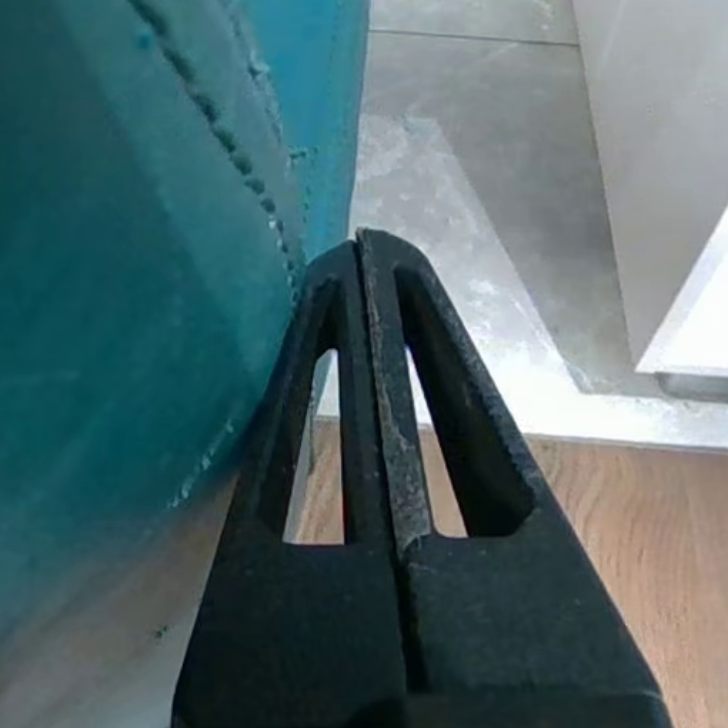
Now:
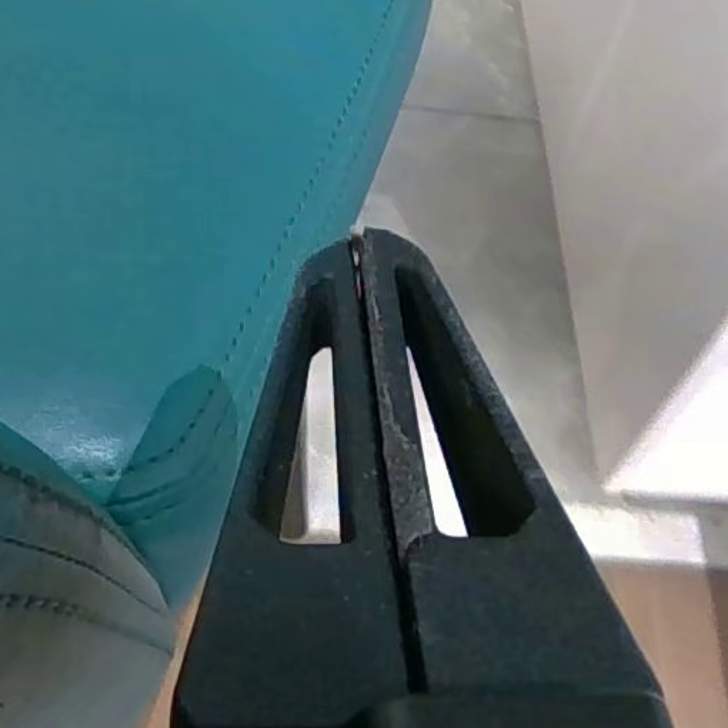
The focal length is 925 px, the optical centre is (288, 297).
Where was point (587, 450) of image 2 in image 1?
[623, 344]
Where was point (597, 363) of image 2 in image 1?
[632, 259]
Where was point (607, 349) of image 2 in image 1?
[641, 243]
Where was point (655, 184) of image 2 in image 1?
[683, 78]
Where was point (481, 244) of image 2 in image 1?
[523, 160]
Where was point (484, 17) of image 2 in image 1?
out of view
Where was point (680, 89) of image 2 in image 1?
out of view
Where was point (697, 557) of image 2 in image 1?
out of view
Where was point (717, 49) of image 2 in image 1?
out of view
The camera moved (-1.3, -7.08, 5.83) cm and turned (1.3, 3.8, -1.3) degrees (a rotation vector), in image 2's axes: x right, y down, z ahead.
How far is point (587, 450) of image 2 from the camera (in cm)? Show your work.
In image 1: (623, 344)
Lens distortion: small
With the camera's turn undone = (623, 344) rotated by (-1.3, -3.8, 1.3) degrees = (554, 371)
Parallax in y = 371 - 450 = -79 px
Pixels from centre = 371 - 297 = 74 px
Depth = (focal length × move down - pixels from centre × move ahead) / parallax = (925 × (-7.08) - 74 × 5.83) / (-79) = (-6549 - 431.42) / (-79) = -6980.42 / (-79) = 88.4 cm
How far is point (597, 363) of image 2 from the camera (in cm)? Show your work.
In image 1: (632, 259)
Lens distortion: small
With the camera's turn undone = (632, 259) rotated by (-1.3, -3.8, 1.3) degrees = (564, 288)
Parallax in y = 288 - 363 = -75 px
Pixels from centre = 288 - 297 = -9 px
Depth = (focal length × move down - pixels from centre × move ahead) / parallax = (925 × (-7.08) - (-9) × 5.83) / (-75) = (-6549 - (-52.47)) / (-75) = -6496.53 / (-75) = 86.6 cm
